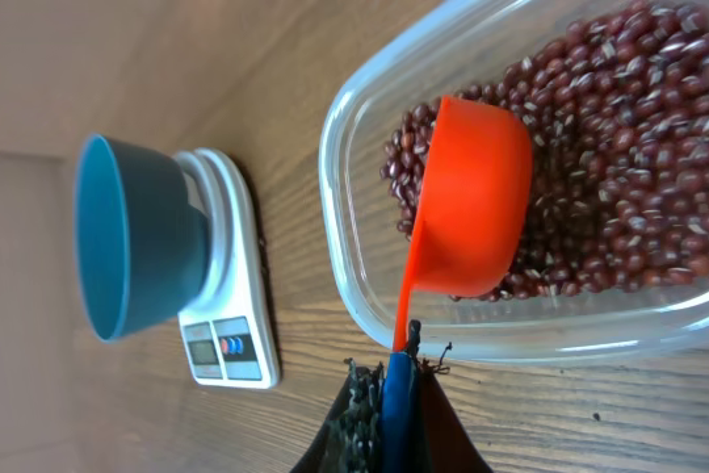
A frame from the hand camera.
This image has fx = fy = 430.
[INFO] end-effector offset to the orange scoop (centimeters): right: 2.0, up: 3.7 and forward: 4.1
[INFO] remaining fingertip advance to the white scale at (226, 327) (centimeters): 23.3
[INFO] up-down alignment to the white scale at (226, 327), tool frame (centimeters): down: 15.8
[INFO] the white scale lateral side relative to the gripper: left
